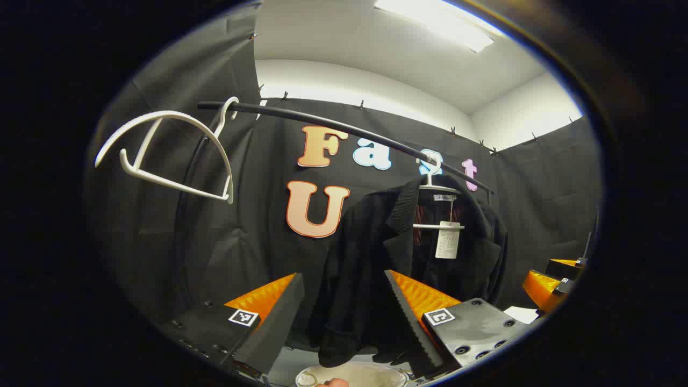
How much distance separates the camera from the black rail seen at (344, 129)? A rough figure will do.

about 0.31 m

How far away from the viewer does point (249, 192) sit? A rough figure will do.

about 0.87 m

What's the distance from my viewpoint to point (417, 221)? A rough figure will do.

about 0.35 m

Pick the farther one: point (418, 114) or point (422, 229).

point (418, 114)

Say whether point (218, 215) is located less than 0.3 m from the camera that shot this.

nope

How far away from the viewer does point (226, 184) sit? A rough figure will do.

about 0.34 m

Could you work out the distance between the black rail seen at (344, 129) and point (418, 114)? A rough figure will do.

about 1.89 m

